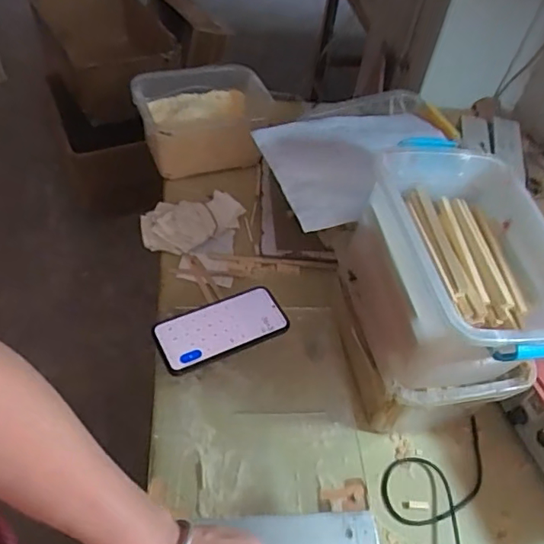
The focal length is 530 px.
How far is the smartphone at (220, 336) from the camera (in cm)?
66.8
